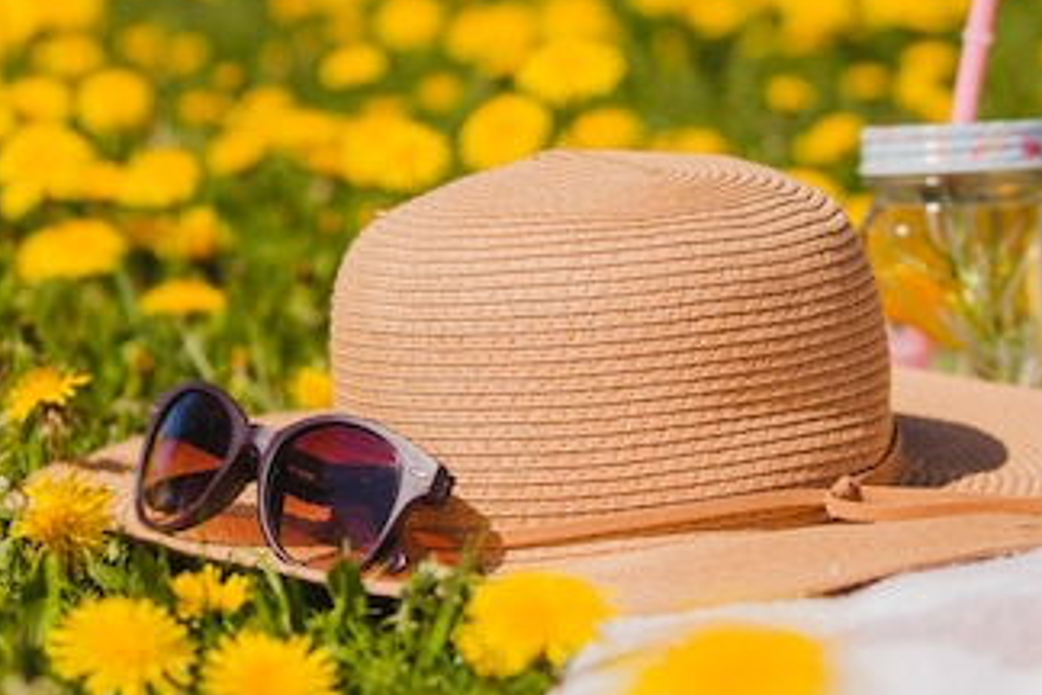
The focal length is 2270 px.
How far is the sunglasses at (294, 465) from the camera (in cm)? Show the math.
Edges: (144, 431), (447, 501)
Physical size ≈ 26.9 cm
Size in the image = sqrt((447 - 144)^2 + (501 - 431)^2) = 311 px
Distance from the camera = focal length * physical size / size in the image = 2270 * 26.9 / 311 = 196.3 cm
